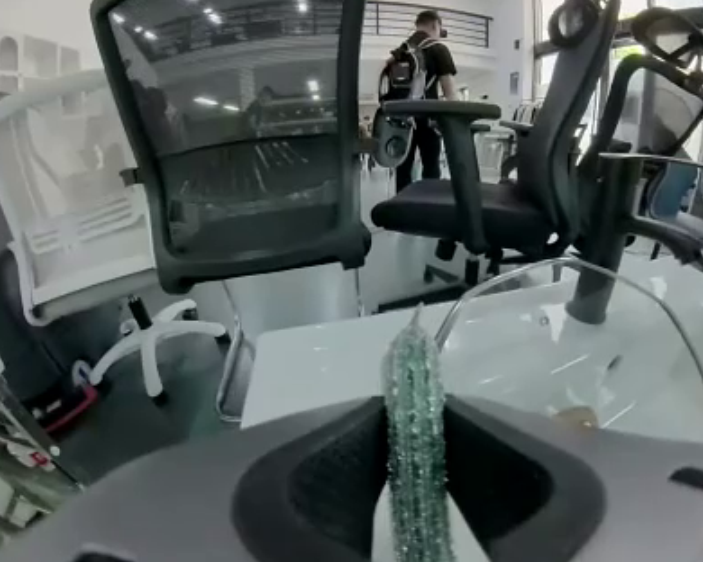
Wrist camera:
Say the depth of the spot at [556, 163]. It's roughly 455 mm from the lens.
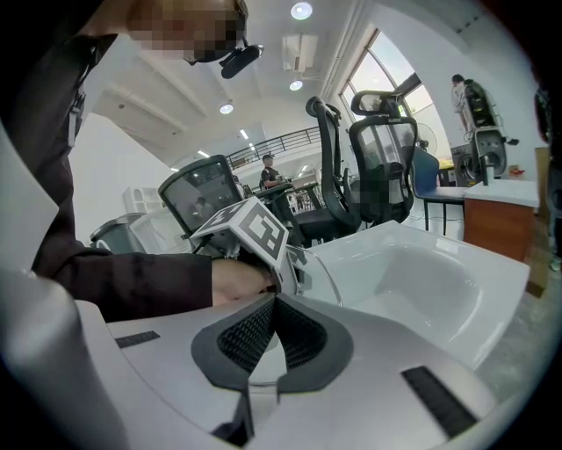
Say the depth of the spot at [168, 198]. It's roughly 627 mm from the lens.
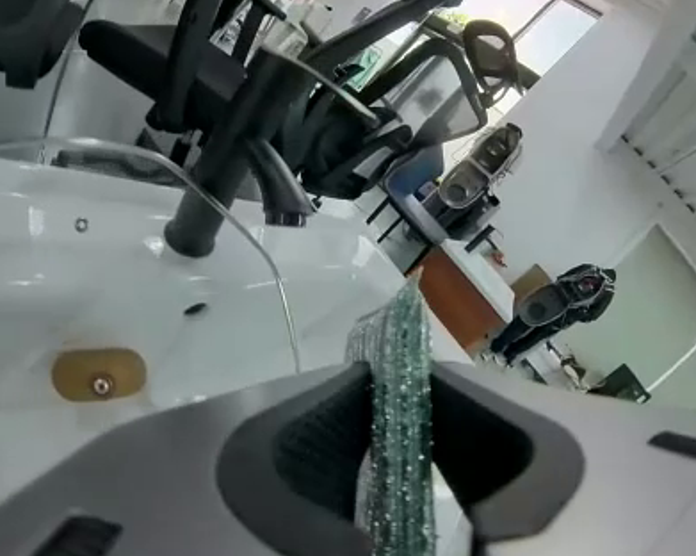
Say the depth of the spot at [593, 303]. It's roughly 1814 mm from the lens.
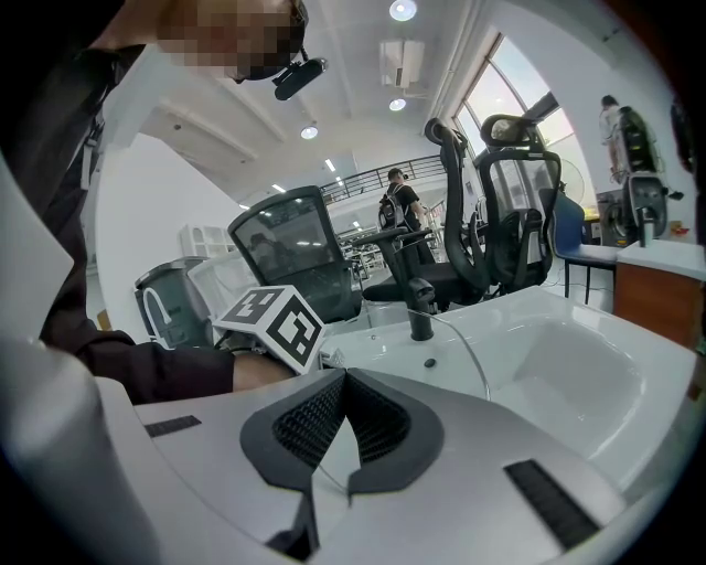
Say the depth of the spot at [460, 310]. It's roughly 340 mm from the lens.
